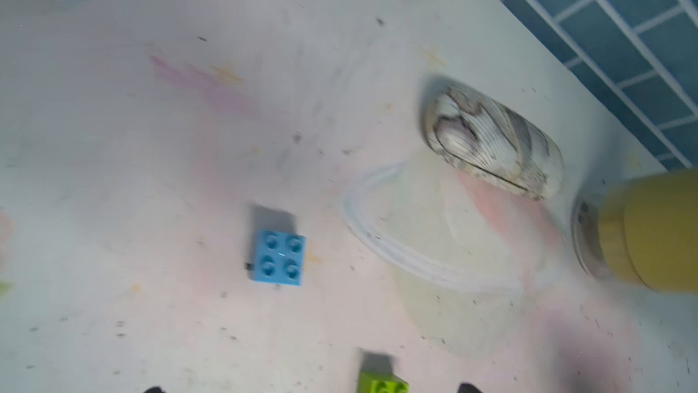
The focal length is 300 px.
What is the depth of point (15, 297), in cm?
16.7
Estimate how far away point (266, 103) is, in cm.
22.9
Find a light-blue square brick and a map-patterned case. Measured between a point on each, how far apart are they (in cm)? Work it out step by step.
Light-blue square brick: pixel (278, 257), depth ≈ 20.2 cm
Map-patterned case: pixel (494, 144), depth ≈ 25.7 cm
Difference in the image plane ≈ 19.7 cm
Depth difference = 25.7 - 20.2 = 5.5 cm
Total distance = √(difference in the image plane² + depth difference²) = √(19.7² + 5.5²) = 20.5 cm
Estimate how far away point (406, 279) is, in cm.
25.6
